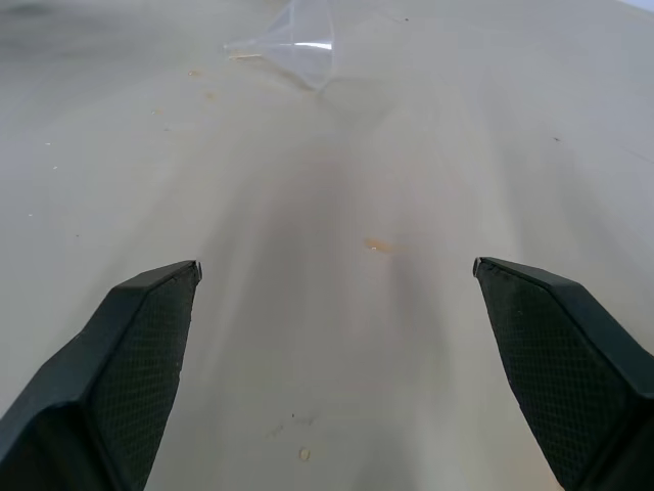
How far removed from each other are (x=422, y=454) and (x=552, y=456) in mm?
55

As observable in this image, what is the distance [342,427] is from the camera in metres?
0.123

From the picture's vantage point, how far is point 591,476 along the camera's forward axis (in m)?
0.062

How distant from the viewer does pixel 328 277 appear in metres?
0.168

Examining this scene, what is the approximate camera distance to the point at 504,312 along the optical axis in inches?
3.52

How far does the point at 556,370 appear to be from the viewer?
0.229ft

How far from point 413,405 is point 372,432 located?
0.053 ft

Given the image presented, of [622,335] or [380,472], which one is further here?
[380,472]

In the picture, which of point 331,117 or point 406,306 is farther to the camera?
point 331,117

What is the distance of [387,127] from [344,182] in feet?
0.223

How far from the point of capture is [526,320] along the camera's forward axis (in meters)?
0.079

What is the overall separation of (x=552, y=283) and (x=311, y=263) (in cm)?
10.9

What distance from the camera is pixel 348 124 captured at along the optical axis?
25.5 centimetres

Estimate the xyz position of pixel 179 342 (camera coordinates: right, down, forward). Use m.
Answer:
(-0.031, 0.021, 0.087)

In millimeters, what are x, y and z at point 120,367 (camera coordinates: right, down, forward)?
(-31, 19, 61)

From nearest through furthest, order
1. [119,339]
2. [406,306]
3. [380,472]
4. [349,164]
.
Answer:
[119,339] < [380,472] < [406,306] < [349,164]

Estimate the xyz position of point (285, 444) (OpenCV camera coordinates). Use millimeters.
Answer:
(-11, 57, 115)

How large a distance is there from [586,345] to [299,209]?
0.481 feet

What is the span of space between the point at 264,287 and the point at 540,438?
109 mm

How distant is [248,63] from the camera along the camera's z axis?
297 mm

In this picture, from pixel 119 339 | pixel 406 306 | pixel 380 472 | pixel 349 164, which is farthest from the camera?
pixel 349 164

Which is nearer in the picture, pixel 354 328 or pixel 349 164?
pixel 354 328

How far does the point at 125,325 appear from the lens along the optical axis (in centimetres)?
6.5
